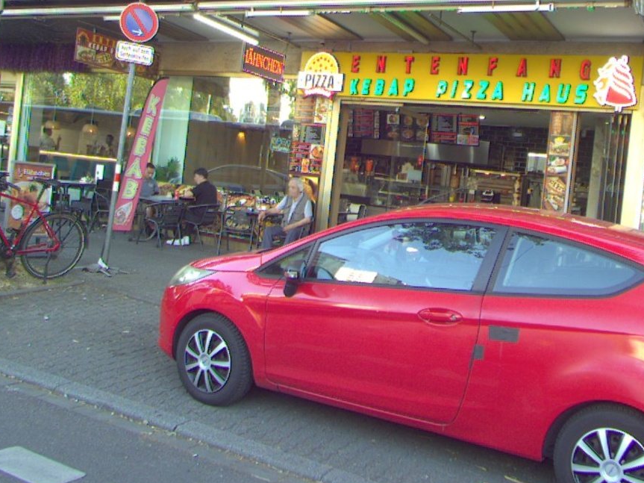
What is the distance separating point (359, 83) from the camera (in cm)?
1075

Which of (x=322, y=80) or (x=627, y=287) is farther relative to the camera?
(x=322, y=80)

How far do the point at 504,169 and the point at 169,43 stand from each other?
748 centimetres

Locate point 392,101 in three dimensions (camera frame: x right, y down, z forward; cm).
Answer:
(104, -197, 1060)

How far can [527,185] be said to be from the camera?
608 inches

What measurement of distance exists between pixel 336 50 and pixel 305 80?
26.1 inches

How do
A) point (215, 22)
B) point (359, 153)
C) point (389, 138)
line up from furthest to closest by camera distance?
point (359, 153)
point (389, 138)
point (215, 22)

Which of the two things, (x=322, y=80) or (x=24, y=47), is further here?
(x=24, y=47)

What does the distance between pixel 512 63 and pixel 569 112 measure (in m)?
0.99

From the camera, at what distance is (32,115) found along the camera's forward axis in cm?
1495

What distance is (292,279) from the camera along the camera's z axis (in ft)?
14.2

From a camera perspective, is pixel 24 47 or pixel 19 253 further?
pixel 24 47

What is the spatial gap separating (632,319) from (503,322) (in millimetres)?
638

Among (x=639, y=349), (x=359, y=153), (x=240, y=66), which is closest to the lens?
(x=639, y=349)

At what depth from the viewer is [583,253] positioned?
3.89 metres

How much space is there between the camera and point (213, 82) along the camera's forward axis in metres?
13.6

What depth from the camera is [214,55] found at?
12314 millimetres

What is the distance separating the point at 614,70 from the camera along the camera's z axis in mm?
8928

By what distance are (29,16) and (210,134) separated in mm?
3600

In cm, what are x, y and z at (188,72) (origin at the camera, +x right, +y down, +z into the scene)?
(-230, -281, 1265)

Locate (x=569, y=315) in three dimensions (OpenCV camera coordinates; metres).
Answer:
(1.28, 0.36, 3.80)

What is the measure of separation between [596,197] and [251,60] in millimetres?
6503

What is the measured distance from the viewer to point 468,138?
44.2 ft
